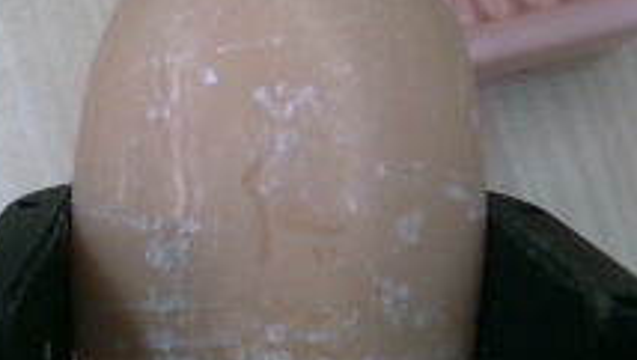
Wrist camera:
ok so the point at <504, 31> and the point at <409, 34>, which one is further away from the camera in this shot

The point at <504, 31>

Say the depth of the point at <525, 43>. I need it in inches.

5.1in

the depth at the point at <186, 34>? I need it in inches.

2.8in

